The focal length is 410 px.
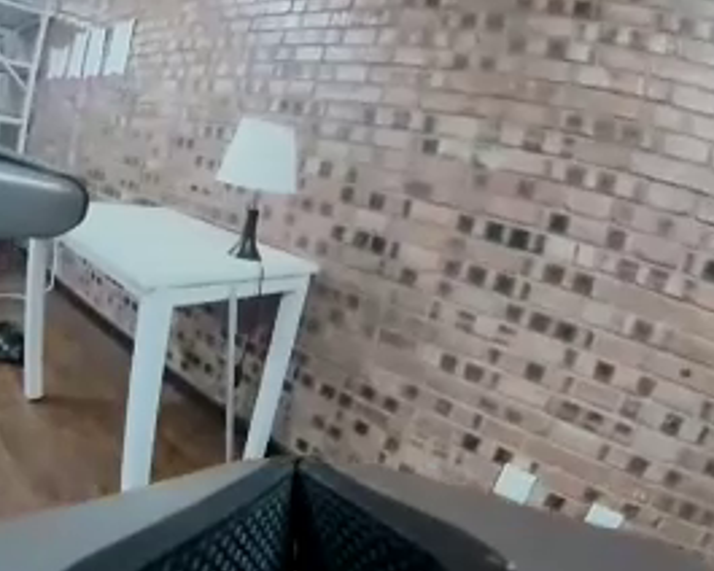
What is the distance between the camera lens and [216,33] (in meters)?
1.39

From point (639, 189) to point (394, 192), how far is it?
0.62m

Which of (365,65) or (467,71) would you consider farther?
(365,65)

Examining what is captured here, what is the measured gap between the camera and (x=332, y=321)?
1259mm

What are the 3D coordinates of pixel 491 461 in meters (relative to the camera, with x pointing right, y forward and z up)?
(0.374, 1.067, -0.481)

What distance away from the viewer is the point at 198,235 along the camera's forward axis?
4.046 ft

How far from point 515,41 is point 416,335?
833 millimetres

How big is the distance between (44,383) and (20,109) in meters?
2.45

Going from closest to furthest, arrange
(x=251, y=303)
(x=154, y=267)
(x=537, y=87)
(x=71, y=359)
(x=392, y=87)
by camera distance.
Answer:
1. (x=154, y=267)
2. (x=537, y=87)
3. (x=392, y=87)
4. (x=251, y=303)
5. (x=71, y=359)

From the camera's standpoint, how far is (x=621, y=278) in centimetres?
90.1

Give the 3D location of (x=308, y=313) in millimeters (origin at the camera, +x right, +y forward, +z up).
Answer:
(-155, 1300, -92)

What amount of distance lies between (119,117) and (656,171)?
216.8 cm

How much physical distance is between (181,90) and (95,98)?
81.4cm

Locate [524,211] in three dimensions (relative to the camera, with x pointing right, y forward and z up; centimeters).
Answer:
(42.0, 98.8, 18.0)

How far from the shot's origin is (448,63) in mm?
1026

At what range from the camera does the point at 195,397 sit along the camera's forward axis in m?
1.58

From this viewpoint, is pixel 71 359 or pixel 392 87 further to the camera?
pixel 71 359

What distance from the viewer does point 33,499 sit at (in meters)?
0.87

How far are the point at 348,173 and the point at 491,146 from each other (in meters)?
0.42

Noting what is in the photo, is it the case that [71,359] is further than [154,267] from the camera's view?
Yes

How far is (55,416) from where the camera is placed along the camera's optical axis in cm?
121.1

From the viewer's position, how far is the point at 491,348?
105.3cm

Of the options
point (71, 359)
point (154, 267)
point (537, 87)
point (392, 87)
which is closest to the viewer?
point (154, 267)
